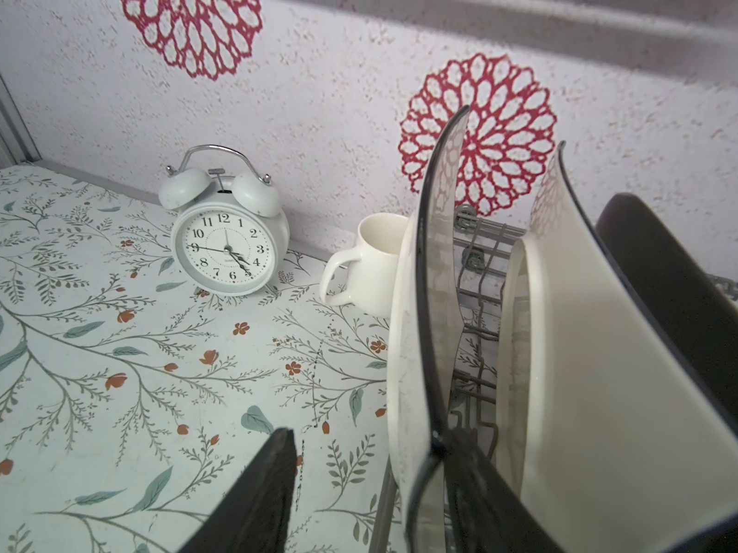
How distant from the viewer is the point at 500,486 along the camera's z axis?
0.240 feet

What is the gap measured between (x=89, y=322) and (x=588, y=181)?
0.542 m

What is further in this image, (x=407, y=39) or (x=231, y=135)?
(x=231, y=135)

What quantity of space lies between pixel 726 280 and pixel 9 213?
2.930ft

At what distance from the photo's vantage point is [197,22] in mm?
362

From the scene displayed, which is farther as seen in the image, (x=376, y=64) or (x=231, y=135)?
(x=231, y=135)

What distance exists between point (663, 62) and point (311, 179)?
382mm

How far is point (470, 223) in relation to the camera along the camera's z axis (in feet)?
1.297

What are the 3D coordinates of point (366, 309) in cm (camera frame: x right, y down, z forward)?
(-0.2, 3.5, 35.9)

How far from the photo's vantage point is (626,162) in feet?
1.045

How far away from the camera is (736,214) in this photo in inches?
12.35

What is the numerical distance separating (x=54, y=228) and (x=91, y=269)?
0.360 feet

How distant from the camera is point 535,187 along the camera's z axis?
35.7cm

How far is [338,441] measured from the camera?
0.860ft

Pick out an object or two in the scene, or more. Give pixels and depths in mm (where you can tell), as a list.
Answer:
- white alarm clock (226,248): 324 mm
- white mug (372,273): 328 mm
- outermost square plate (410,344)

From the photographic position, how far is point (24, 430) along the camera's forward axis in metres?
0.237

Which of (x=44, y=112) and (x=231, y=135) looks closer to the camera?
(x=231, y=135)

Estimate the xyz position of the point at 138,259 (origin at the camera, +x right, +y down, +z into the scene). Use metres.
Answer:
(-0.287, -0.020, 0.386)
